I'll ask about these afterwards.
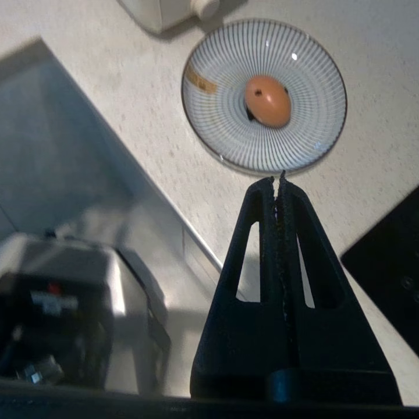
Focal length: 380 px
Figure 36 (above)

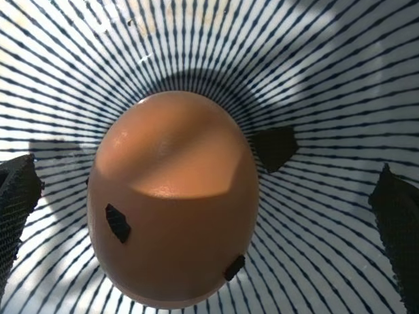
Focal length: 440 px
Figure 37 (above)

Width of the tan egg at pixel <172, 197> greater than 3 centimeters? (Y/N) Y
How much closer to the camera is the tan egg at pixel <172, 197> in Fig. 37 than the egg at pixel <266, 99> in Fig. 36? 28.6 centimeters
